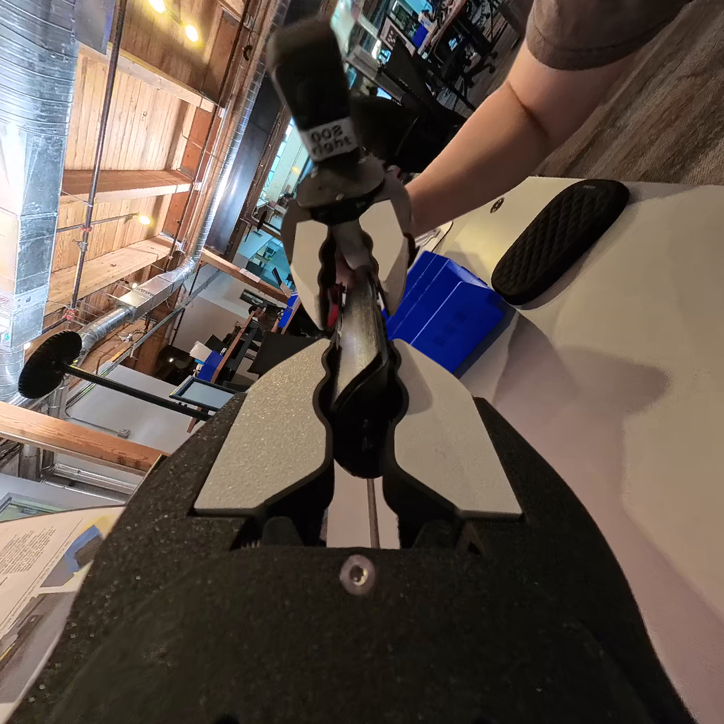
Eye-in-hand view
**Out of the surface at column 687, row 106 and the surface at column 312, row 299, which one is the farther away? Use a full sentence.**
As for the surface at column 687, row 106 and the surface at column 312, row 299, the farther away is the surface at column 687, row 106.

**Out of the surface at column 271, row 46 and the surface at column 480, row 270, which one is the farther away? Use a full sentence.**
As for the surface at column 271, row 46 and the surface at column 480, row 270, the farther away is the surface at column 480, row 270.

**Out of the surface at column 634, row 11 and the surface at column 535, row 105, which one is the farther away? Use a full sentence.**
As for the surface at column 634, row 11 and the surface at column 535, row 105, the farther away is the surface at column 535, row 105.

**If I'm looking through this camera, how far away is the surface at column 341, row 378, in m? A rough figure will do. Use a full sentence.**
From the viewpoint of this photo, the surface at column 341, row 378 is 0.09 meters away.

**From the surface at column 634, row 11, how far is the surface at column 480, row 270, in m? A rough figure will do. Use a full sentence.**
As the crow flies, the surface at column 634, row 11 to the surface at column 480, row 270 is 0.37 meters.

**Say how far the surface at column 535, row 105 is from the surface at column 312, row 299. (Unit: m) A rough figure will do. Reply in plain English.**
Straight-line distance, the surface at column 535, row 105 to the surface at column 312, row 299: 0.33 meters.

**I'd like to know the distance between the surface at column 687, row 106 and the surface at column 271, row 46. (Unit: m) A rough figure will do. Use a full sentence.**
The 3D distance between the surface at column 687, row 106 and the surface at column 271, row 46 comes to 1.81 meters.

